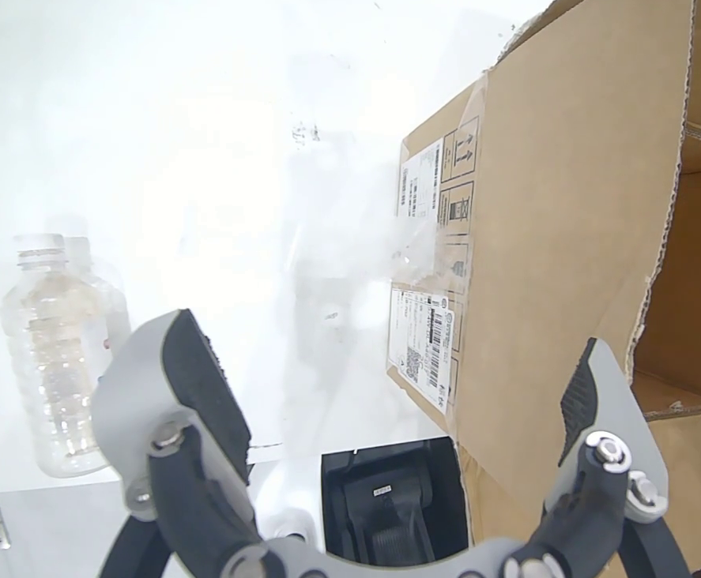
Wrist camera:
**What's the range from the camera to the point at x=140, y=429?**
I'd estimate 90 mm.

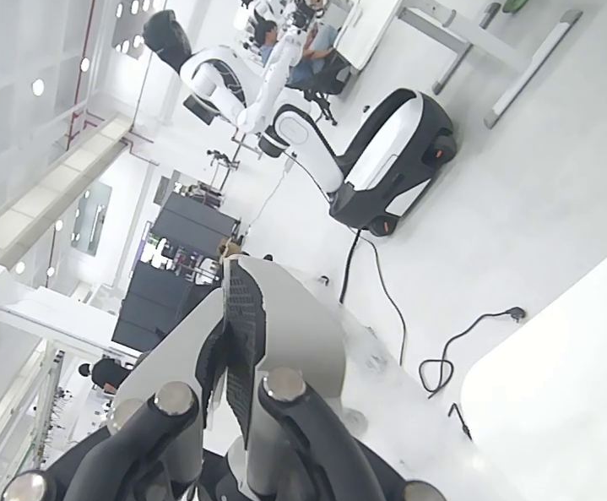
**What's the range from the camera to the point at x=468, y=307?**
I'd estimate 1453 mm.

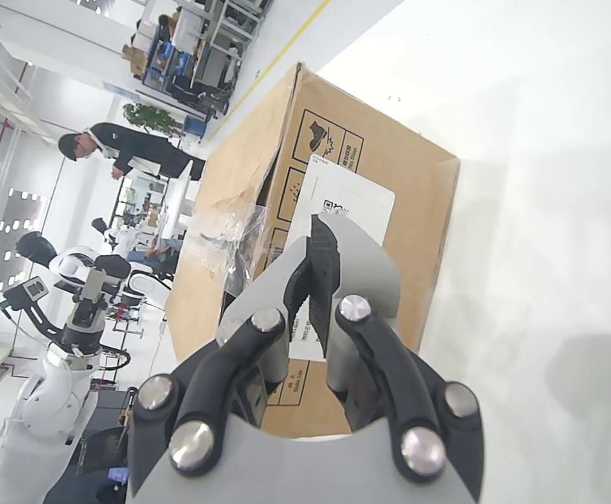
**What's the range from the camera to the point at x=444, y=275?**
I'd estimate 244 mm.

